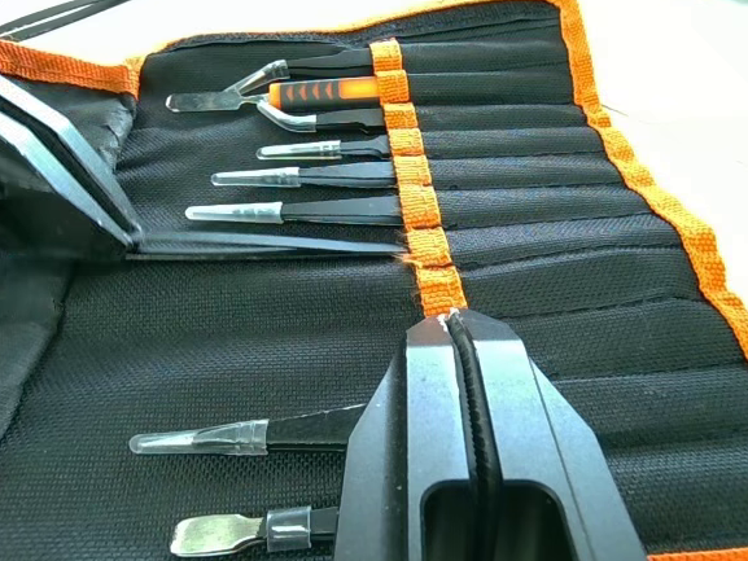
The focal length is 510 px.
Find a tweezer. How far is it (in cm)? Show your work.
Position in the image: (364, 211)
Edge pixels: (186, 210), (399, 210)
Apparent size = 399 − 186 = 213 px
Real size ≈ 6.2 cm
Distance from the camera = focal length × real size ÷ apparent size = 510 × 6.2 ÷ 213 = 14.8 cm
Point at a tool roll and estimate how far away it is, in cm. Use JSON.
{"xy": [534, 224], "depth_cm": 14.1}
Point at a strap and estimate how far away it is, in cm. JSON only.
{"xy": [27, 27], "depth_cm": 21.8}
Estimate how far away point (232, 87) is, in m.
0.183
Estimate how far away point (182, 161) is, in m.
0.161
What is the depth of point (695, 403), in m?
0.106
